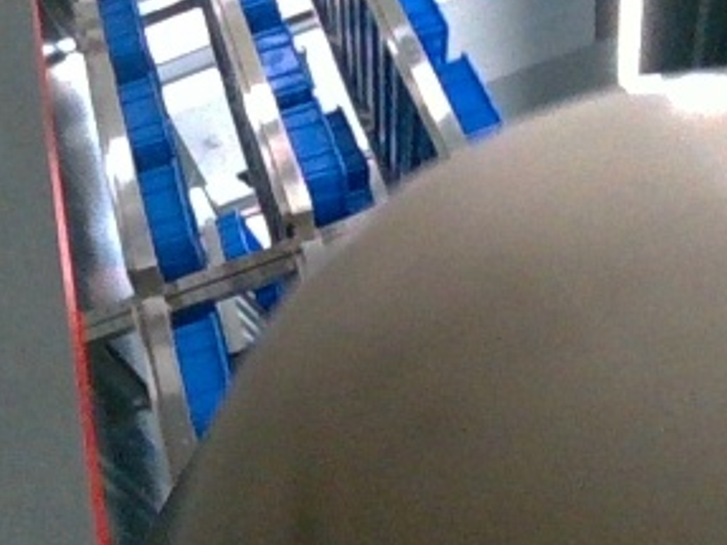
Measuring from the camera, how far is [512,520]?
0.077m

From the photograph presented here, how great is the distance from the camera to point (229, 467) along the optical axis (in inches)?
3.76

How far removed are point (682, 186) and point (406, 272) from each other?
2.4 centimetres

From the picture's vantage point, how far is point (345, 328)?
0.091 m

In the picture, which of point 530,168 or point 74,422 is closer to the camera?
point 530,168

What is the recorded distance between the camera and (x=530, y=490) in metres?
0.077

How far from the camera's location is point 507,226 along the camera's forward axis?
3.48 inches

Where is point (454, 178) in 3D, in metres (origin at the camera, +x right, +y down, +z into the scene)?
(0.008, -0.009, 0.097)

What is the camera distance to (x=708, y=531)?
0.242ft

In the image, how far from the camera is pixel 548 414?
78mm

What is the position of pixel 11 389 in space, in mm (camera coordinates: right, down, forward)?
(-228, 75, 642)

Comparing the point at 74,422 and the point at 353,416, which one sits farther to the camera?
the point at 74,422

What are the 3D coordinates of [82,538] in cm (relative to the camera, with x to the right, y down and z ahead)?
(-19.0, 17.9, 68.2)

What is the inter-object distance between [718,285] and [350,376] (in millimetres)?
30

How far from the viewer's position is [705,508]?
0.243 feet

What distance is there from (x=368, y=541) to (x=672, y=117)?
4.5 centimetres

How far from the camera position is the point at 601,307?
81 mm

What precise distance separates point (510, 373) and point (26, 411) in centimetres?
62.5
